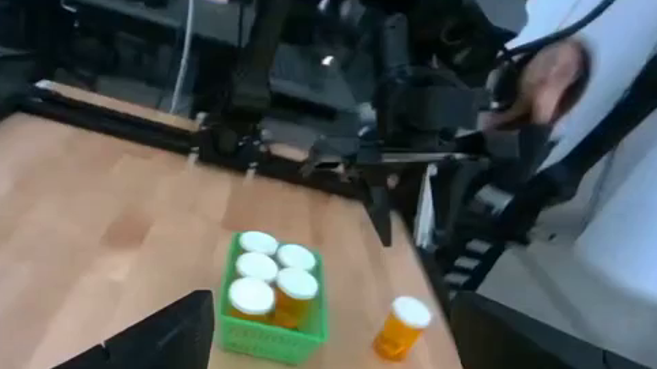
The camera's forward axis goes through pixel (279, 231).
Express the location of the pill bottle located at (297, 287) relative to the camera as a 3D vector in mm, with the axes being x right, y down, z forward.

(20, 60, 468)

